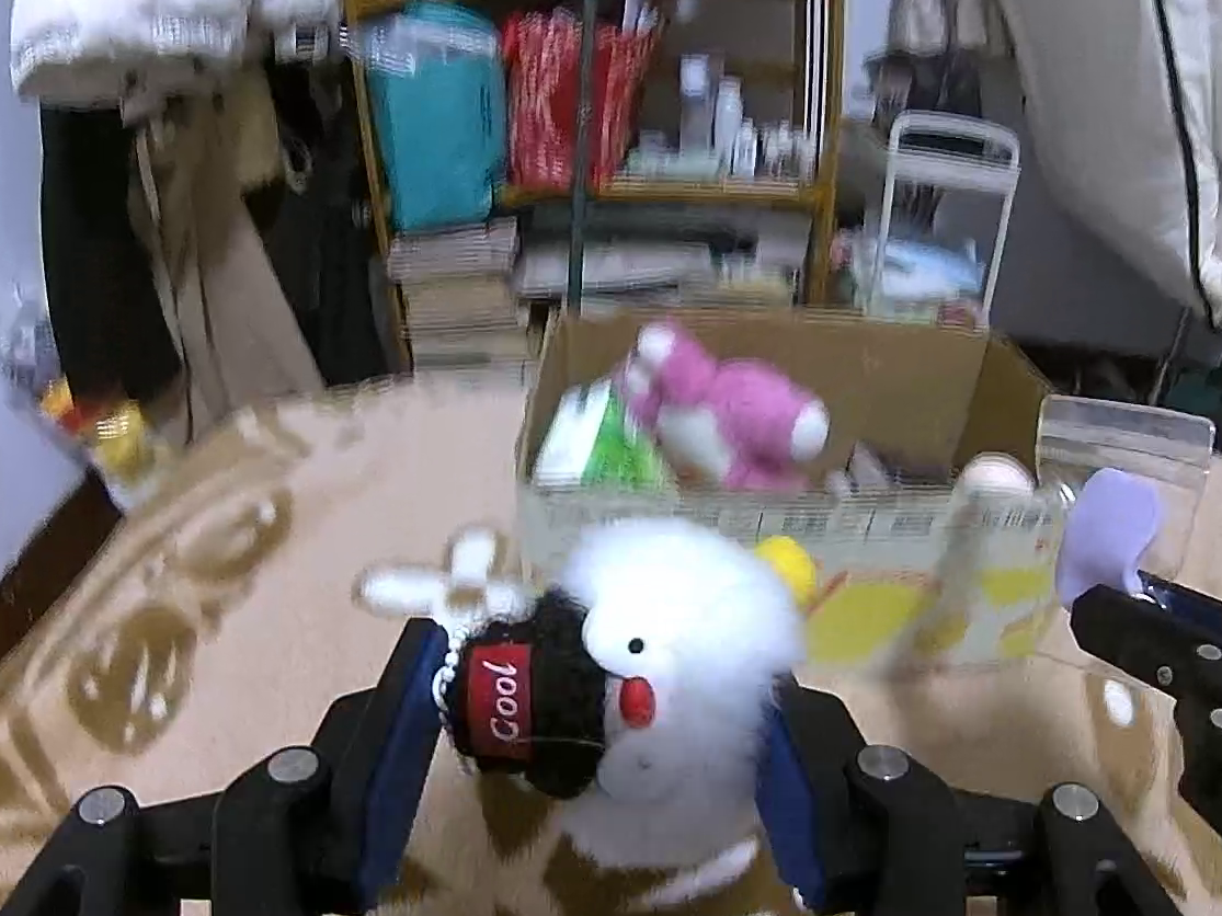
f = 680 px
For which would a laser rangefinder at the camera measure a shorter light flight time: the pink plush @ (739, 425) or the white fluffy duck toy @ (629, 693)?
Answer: The white fluffy duck toy
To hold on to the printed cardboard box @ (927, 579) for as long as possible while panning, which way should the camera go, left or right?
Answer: Right
